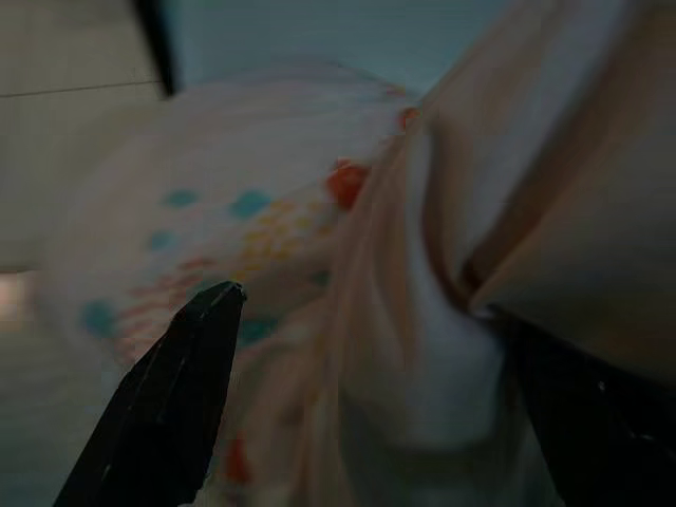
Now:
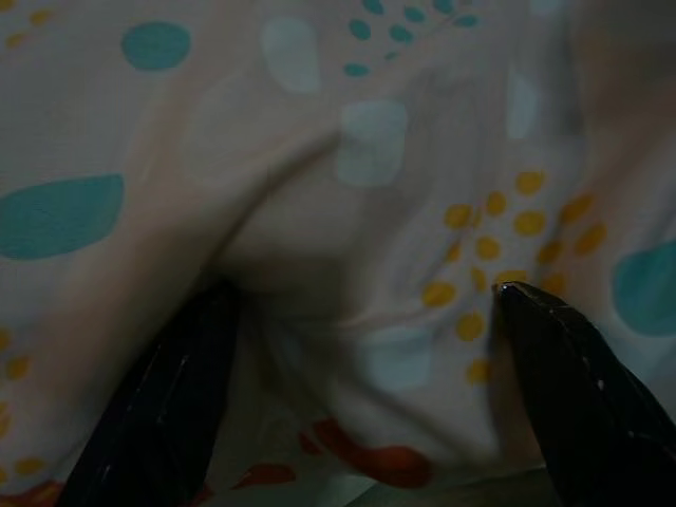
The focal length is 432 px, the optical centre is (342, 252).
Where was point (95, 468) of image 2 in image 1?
on the gripper
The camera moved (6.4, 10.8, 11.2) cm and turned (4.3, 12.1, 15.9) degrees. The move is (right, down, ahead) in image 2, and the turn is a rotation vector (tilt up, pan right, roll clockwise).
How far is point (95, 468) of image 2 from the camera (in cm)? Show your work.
Match in image 1: it moves with the camera, so can't triangulate
Depth by eye ≈ 6.4 cm
